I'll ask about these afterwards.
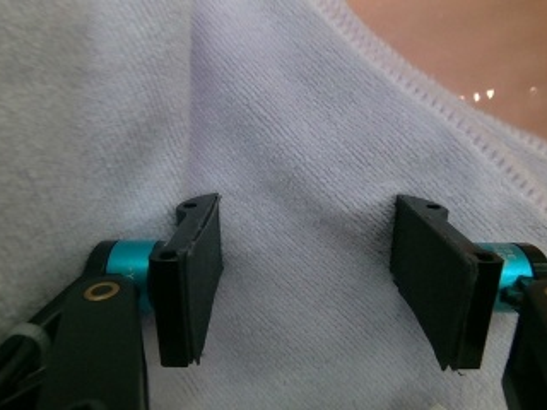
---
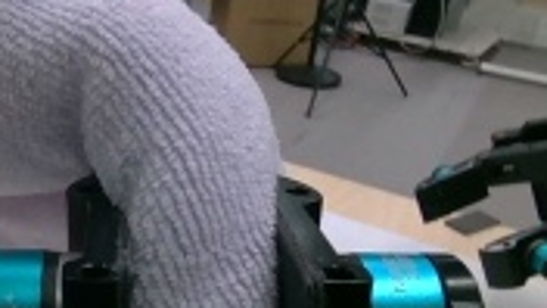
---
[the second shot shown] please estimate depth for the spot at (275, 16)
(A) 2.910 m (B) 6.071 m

(A) 2.910 m

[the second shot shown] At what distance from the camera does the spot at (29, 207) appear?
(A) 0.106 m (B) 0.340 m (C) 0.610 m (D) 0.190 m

(A) 0.106 m

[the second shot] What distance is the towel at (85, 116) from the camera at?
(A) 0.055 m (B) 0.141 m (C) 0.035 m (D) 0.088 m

(D) 0.088 m

